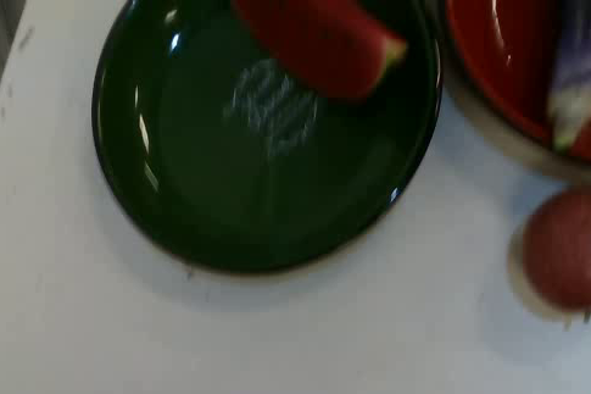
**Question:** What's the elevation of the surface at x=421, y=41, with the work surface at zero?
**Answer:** Measured up from the work surface, the surface at x=421, y=41 is at 2.9cm.

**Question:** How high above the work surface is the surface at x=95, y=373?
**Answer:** Measured up from the work surface, the surface at x=95, y=373 is at 0.0cm.

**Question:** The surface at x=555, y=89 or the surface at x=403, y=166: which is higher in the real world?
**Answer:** Of the surface at x=555, y=89 and the surface at x=403, y=166, the surface at x=555, y=89 is higher.

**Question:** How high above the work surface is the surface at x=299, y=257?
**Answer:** The surface at x=299, y=257 is 2.0cm above the work surface.

